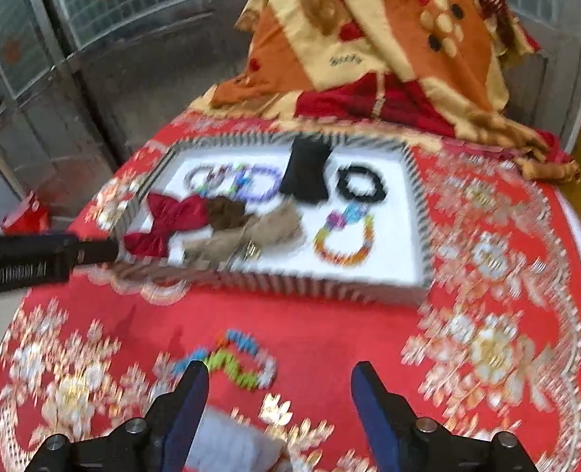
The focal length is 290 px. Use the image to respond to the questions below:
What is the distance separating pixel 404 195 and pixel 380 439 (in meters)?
0.298

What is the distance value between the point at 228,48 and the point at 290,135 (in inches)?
21.23

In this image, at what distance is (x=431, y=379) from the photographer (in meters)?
0.190

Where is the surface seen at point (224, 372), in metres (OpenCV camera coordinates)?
(-0.052, 0.107, 0.209)

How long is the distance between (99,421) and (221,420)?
13.8 centimetres

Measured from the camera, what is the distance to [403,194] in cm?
32.9

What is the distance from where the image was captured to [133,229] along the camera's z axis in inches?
12.74

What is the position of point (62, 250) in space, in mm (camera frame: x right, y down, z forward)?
(-110, 1, 111)

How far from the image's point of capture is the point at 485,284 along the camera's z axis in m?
0.242

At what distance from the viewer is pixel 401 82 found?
1.490ft

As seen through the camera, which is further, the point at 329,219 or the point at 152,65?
the point at 152,65

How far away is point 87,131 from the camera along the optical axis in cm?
98.3

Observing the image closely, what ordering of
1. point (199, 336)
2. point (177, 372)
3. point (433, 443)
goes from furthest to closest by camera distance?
point (199, 336) > point (177, 372) > point (433, 443)

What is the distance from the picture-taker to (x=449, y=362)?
197 millimetres

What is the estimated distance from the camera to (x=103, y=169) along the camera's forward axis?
46.25 inches

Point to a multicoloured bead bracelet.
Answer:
[240, 358]

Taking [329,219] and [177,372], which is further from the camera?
[329,219]

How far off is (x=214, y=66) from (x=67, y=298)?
0.752 meters
